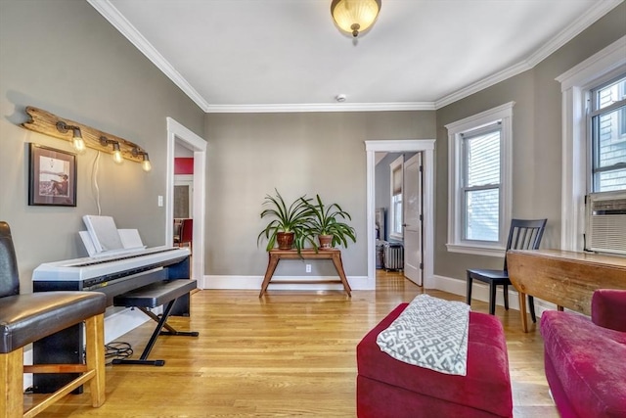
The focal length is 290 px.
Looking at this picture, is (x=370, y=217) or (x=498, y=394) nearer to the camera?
(x=498, y=394)

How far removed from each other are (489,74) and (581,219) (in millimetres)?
1742

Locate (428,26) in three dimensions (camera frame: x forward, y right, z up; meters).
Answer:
(2.31, 0.93, 1.47)

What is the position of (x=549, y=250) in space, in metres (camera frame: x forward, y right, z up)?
(2.38, 1.96, -0.34)

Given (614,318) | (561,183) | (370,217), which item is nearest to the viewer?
(614,318)

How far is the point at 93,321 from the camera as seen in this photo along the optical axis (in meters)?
1.45

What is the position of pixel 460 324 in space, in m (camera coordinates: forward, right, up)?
(1.35, 0.69, -0.54)

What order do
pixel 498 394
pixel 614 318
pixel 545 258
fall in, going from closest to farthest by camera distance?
pixel 498 394 < pixel 614 318 < pixel 545 258

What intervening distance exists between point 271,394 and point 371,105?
137 inches

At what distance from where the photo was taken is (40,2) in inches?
65.4

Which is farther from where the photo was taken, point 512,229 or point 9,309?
point 512,229

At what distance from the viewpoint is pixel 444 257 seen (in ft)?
12.4

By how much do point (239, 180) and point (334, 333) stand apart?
244 centimetres

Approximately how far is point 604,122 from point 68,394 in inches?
161

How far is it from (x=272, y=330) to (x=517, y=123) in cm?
319

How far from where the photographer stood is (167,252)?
91.7 inches

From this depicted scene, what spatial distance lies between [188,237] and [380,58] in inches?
155

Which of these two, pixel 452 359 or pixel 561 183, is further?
pixel 561 183

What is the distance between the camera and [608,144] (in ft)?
7.36

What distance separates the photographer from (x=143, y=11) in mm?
2150

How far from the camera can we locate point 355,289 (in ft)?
12.7

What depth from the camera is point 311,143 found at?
13.0ft

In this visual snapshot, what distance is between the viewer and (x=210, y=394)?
156 cm
